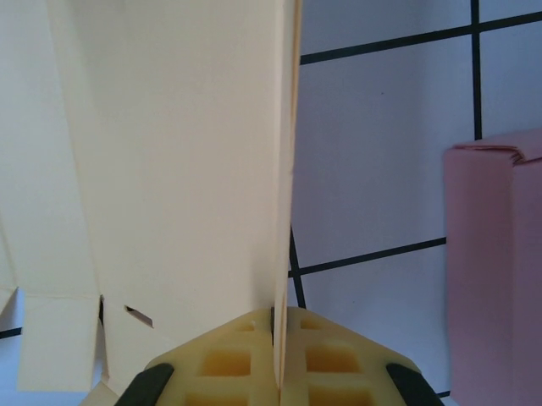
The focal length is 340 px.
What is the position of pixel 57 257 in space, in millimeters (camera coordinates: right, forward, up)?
(-107, 166, -26)

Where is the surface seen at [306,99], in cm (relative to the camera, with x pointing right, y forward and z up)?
(1.6, 15.1, 4.9)

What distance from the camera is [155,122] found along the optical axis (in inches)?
5.46

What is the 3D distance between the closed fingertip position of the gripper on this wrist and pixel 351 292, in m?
0.09

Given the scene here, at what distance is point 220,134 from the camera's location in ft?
0.43

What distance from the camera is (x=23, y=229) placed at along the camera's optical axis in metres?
0.16

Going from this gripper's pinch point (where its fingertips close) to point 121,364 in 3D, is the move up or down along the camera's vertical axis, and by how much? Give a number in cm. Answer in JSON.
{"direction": "down", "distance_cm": 4.7}

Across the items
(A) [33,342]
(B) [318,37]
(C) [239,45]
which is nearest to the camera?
(C) [239,45]

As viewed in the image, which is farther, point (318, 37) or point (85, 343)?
point (85, 343)

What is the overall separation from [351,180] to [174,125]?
3.33 inches

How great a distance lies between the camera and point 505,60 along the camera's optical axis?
154 mm

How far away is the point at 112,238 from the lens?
16.1 cm

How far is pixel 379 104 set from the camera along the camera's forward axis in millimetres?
154

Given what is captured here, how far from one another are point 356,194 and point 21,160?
0.16 m

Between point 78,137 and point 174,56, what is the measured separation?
6.1cm

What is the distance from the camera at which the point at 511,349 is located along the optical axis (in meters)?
0.14

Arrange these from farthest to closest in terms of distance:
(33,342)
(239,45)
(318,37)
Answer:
(33,342), (318,37), (239,45)

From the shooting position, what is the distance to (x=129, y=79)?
0.14 m

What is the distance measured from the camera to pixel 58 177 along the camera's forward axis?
156mm

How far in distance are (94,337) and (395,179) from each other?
17.1 cm

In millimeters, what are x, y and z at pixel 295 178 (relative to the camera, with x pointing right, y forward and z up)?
(12, 159, 14)

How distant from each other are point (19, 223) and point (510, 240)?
0.22m

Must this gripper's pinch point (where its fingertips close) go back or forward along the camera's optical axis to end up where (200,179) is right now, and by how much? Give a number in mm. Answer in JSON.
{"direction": "forward", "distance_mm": 43}

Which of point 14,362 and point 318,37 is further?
point 14,362

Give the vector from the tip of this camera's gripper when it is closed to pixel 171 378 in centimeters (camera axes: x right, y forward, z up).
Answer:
(-2.0, -3.4, 0.4)
